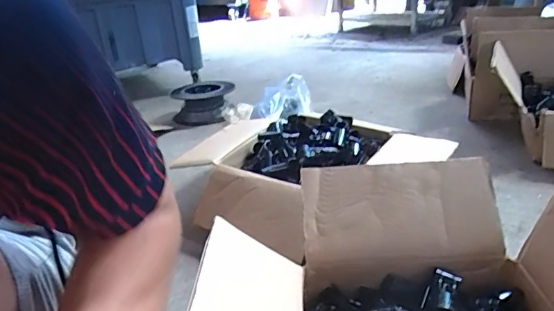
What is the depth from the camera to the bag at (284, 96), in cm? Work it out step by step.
Opposite edges: (251, 115), (311, 100)
True span across the line of sight: about 20.3 cm
Span in the image = sqrt((311 - 251)^2 + (115 - 100)^2) = 62 px
Focal length: about 440 px
Distance from the camera = focal length * true span / span in the image = 440 * 20.3 / 62 = 144.1 cm
